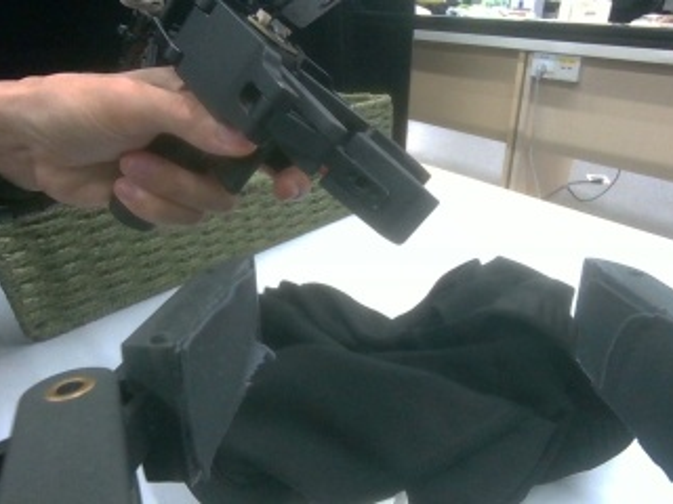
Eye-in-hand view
Is it the case that the spot at (59, 133) is closer to the camera than the garment seen at (423, 387)? (Y/N) Y
Tell me how far into the scene the spot at (221, 280) sits, measured from the camera. Report lengths in centimeters. 8.7
I'd like to know which is nearer the camera: the spot at (451, 32) or the spot at (531, 362). spot at (531, 362)
Depth estimate for the spot at (449, 223), please. Report lengths in centimeters. 50.1
Find the real distance, not the image one, between the spot at (427, 223) and the spot at (531, 362). Report lengths in centimeters. 29.2
How much distance separates the camera from the spot at (249, 158)? Report lengths in centimeters. 20.0
Tell me the distance between the camera and the spot at (427, 223). Report lengths in centimeters. 50.3
